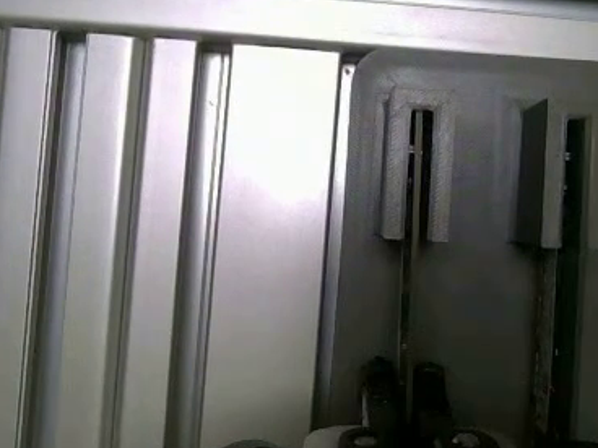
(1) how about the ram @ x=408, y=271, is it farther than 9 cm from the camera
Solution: Yep.
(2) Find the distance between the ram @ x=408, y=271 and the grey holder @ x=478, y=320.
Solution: About 2.3 cm.
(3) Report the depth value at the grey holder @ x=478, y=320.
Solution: About 16.5 cm.
